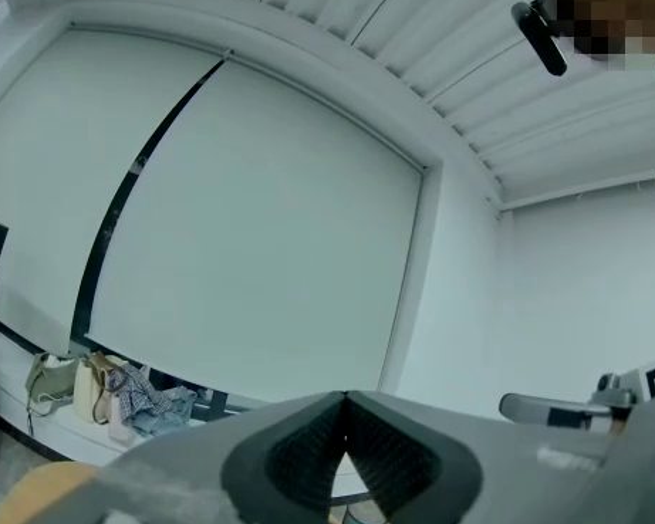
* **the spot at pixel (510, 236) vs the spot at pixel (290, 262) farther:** the spot at pixel (510, 236)
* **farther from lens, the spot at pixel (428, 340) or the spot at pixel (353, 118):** the spot at pixel (353, 118)
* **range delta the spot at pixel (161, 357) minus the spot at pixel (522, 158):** -0.53 m
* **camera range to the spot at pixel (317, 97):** 1.31 m
